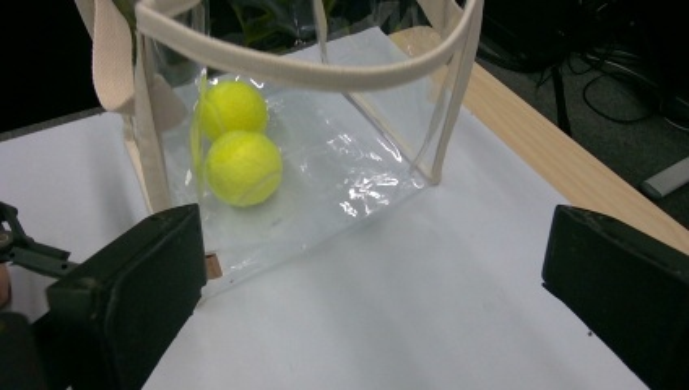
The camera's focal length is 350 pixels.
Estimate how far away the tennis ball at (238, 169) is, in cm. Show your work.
Physical span ≈ 6.2 cm
Edges: (205, 169), (281, 169)
Span in pixels = 281 − 205 = 76 px
Distance from the camera = focal length × physical span / span in pixels = 350 × 6.2 / 76 = 28.6 cm
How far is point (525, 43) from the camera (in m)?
1.44
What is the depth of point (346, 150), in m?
0.37
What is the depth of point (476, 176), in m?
0.36
